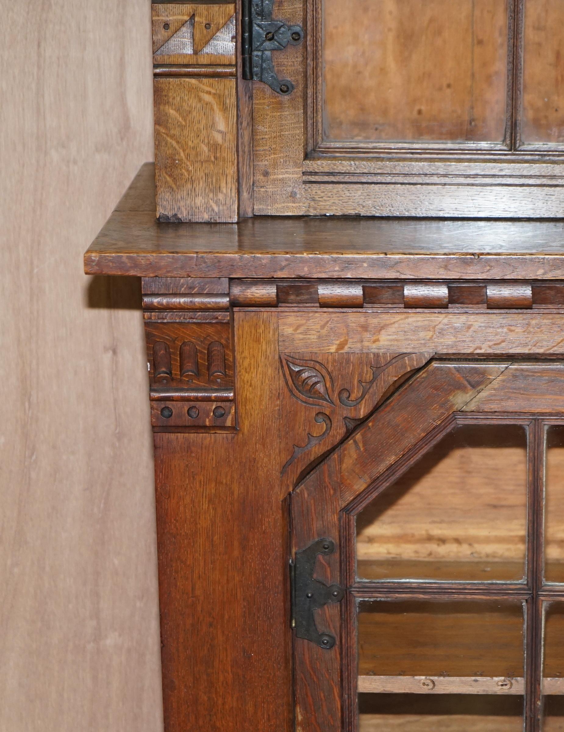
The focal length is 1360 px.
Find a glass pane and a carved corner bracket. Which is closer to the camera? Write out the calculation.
Glass pane: pixel (453, 512), depth ≈ 150.3 cm
Carved corner bracket: pixel (333, 400), depth ≈ 117.2 cm
Comparison: 117.2 < 150.3
Closer: carved corner bracket
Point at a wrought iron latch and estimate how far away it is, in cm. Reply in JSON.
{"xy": [312, 593], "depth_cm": 121.9}
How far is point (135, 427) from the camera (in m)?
1.532
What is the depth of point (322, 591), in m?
1.219
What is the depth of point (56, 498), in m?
1.551
